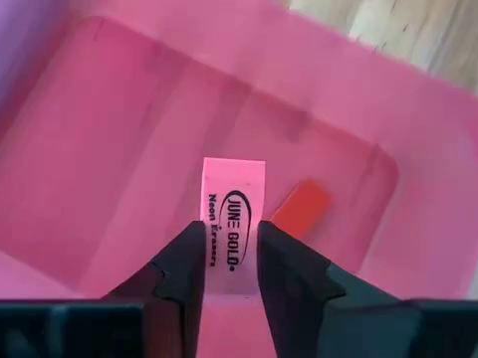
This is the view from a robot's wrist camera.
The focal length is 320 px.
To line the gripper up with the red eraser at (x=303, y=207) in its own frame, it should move 47 mm right and 23 mm down.
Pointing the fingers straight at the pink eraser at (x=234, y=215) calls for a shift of 1 mm left and 11 mm up.
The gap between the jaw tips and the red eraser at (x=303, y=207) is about 92 mm.
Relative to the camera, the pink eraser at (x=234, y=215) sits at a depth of 102 mm.
